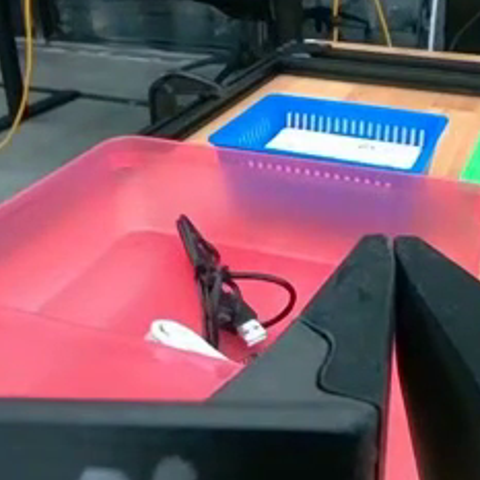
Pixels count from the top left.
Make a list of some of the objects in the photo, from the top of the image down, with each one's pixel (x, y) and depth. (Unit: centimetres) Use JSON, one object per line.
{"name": "blue plastic basket", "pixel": [254, 128], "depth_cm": 53.0}
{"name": "black cable", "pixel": [223, 307], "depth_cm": 35.4}
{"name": "white plastic object", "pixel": [169, 332], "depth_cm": 32.1}

